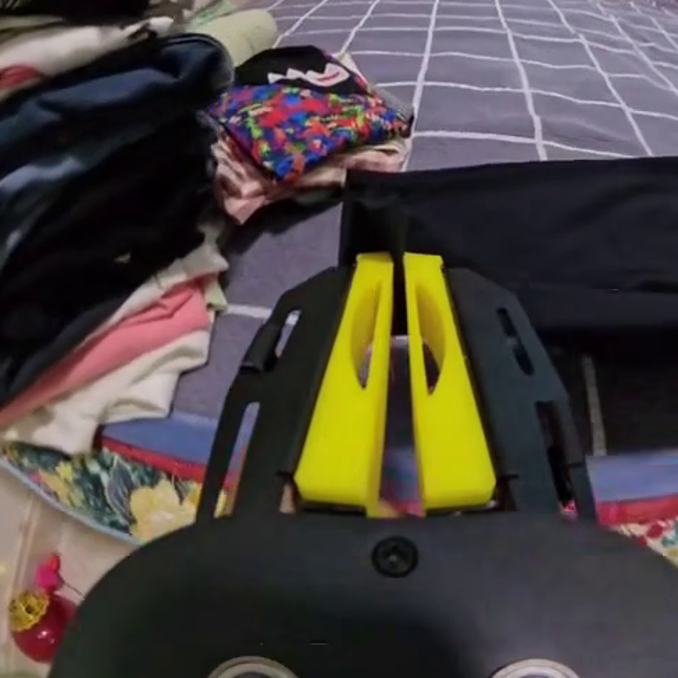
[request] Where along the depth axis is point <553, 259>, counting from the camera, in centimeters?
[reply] 38.4 centimeters
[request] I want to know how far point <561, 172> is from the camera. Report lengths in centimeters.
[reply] 43.2 centimeters
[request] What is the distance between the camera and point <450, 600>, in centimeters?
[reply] 4.9 centimeters
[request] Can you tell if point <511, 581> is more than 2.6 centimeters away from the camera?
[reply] Yes
